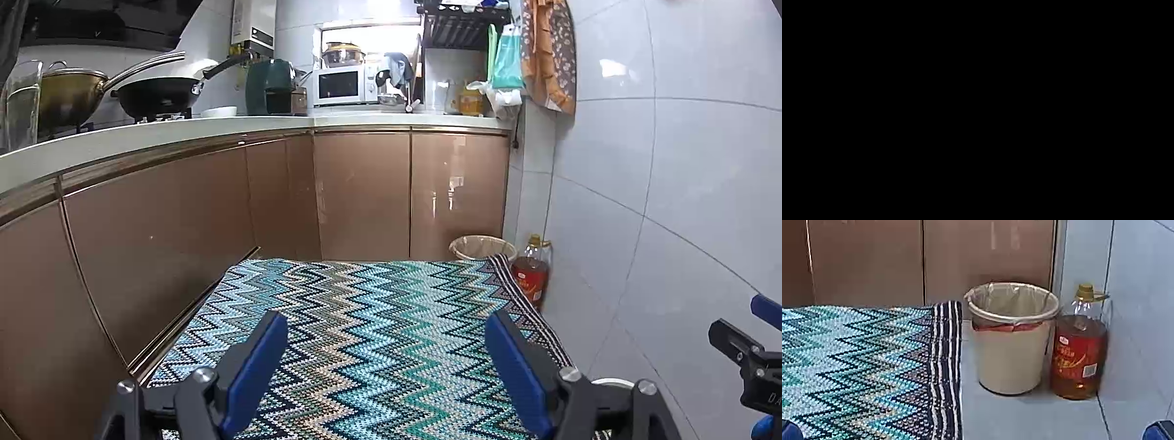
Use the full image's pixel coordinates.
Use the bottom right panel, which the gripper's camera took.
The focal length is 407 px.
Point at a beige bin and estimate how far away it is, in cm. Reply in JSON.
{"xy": [1011, 337], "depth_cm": 112.6}
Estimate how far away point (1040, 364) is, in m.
1.21
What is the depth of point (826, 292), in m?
1.50
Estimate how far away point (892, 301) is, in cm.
149.1
